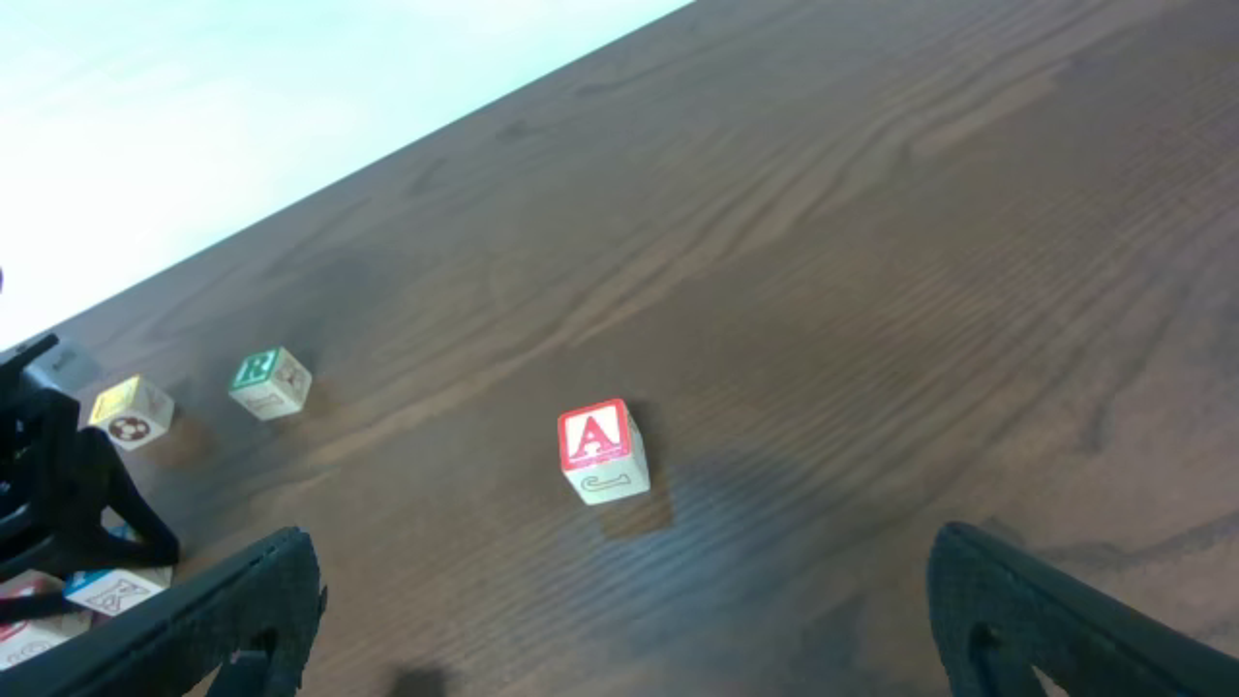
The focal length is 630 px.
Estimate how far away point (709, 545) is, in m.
0.246
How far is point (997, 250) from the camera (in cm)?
29.6
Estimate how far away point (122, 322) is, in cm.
52.7
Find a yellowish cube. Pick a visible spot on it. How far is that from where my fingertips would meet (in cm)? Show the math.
Where the fingertips would meet: pixel (612, 576), depth ~ 9.5 cm
Yellowish cube: pixel (128, 411), depth ~ 38.6 cm
Forward = object depth - fingertip depth = 38.6 - 9.5 = 29.1 cm
Right of the fingertips ~ -30.1 cm
Down from the fingertips ~ 0.6 cm
Total distance = sqrt(forward**2 + right**2 + down**2) = sqrt(29.1**2 + (-30.1)**2 + 0.6**2) = 41.9 cm
